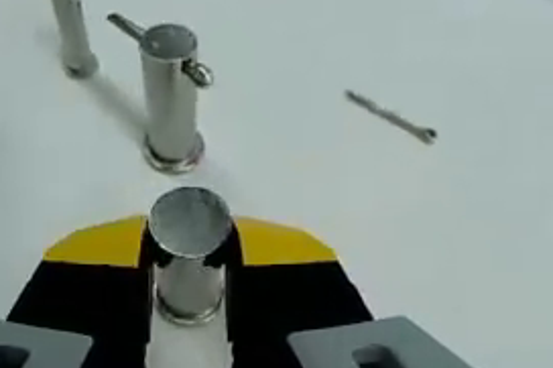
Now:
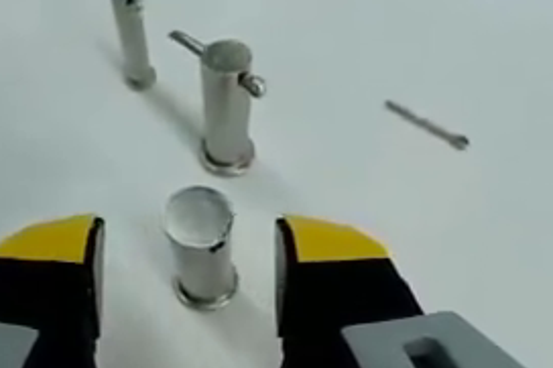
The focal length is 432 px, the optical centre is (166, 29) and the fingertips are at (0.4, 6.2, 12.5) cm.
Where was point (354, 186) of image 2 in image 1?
[312, 181]
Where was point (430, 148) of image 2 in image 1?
[394, 141]
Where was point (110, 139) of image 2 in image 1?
[49, 133]
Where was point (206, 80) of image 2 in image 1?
[147, 67]
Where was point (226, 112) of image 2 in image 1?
[172, 104]
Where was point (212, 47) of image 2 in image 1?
[152, 31]
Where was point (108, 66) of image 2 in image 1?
[48, 54]
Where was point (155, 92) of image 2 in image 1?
[97, 82]
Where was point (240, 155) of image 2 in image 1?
[189, 151]
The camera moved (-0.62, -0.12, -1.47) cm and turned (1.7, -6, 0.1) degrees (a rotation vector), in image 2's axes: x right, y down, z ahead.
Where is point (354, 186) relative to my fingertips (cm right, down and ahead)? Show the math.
In image 1: (312, 181)
Lens distortion: too large to triangulate
Depth by eye ≈ 17.5 cm
Right of the camera ≈ 8.6 cm
Down from the camera ≈ 7.2 cm
Offset = (right, down, depth) − fingertips = (8.6, 7.2, 17.5) − (0.4, 6.2, 12.5) = (8.2, 1.0, 5.0) cm
Would closing now pinch that exact spot? no
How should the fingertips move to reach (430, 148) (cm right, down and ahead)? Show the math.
In image 1: (394, 141)
Lens distortion: too large to triangulate
Depth by eye ≈ 18.2 cm
Right of the camera ≈ 13.2 cm
Down from the camera ≈ 6.0 cm
Offset = (right, down, depth) − fingertips = (13.2, 6.0, 18.2) − (0.4, 6.2, 12.5) = (12.8, -0.2, 5.7) cm
Would closing now pinch that exact spot? no
